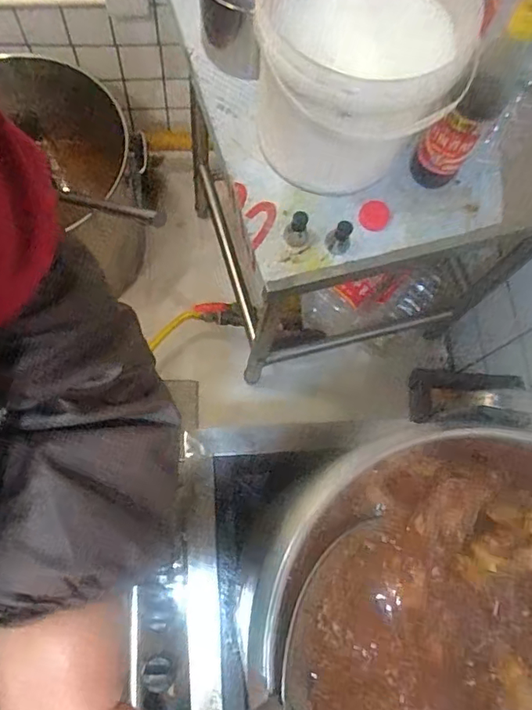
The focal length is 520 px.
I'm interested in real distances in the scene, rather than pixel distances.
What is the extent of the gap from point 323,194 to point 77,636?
0.628 meters

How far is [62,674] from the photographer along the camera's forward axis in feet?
0.846

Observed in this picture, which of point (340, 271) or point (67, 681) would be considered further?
point (340, 271)

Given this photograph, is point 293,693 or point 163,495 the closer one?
point 163,495

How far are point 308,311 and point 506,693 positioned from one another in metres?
1.020

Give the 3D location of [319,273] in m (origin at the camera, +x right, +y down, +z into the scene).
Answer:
(0.068, -0.110, 0.703)

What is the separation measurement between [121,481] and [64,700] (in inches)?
4.34

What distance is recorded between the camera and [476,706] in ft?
1.725

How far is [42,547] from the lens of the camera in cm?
25.4

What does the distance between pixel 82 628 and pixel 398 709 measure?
0.388 meters

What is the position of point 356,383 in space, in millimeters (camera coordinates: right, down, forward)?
(242, 77, 1458)

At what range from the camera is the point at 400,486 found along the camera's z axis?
57.1cm

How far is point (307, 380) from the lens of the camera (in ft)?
4.823

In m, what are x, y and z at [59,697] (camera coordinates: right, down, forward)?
(-0.105, 0.171, 0.254)

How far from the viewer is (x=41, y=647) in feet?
0.852

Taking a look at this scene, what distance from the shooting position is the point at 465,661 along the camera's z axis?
1.757 feet

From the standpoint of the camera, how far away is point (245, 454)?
0.969 metres

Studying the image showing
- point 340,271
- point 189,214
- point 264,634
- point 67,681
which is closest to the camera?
point 67,681

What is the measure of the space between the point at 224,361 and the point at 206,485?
56.7 centimetres

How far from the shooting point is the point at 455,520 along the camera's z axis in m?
0.555

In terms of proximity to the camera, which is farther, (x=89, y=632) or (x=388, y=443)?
(x=388, y=443)

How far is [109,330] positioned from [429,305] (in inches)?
45.90

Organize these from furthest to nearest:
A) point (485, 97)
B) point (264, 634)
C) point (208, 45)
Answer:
point (208, 45), point (485, 97), point (264, 634)
